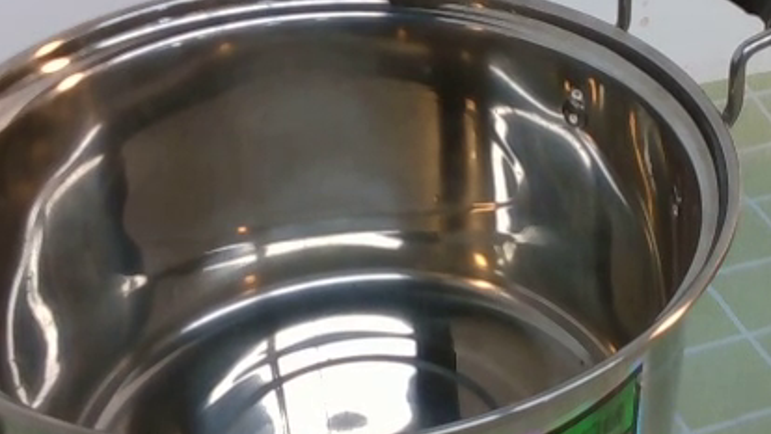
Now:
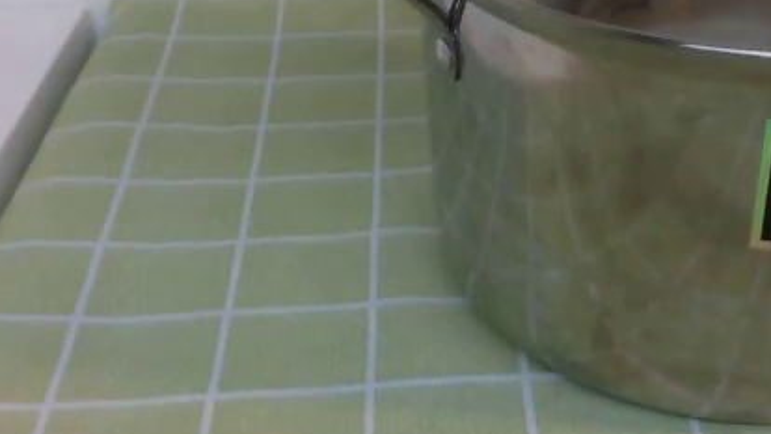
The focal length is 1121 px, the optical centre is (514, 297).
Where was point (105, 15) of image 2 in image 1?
out of view
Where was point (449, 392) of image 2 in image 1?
out of view
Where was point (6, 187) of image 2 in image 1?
out of view
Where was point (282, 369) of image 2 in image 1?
out of view
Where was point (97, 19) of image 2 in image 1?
out of view
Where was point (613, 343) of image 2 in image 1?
out of view
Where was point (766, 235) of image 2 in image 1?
out of view
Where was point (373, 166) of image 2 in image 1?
out of view
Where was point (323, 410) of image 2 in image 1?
out of view
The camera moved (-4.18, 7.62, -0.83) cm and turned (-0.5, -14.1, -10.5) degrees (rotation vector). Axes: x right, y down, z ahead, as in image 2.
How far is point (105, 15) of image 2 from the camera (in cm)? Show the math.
Same point in image 1: out of view, so can't triangulate
Estimated depth ≈ 57.1 cm
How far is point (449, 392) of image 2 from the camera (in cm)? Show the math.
Same point in image 1: out of view, so can't triangulate
Estimated depth ≈ 33.9 cm
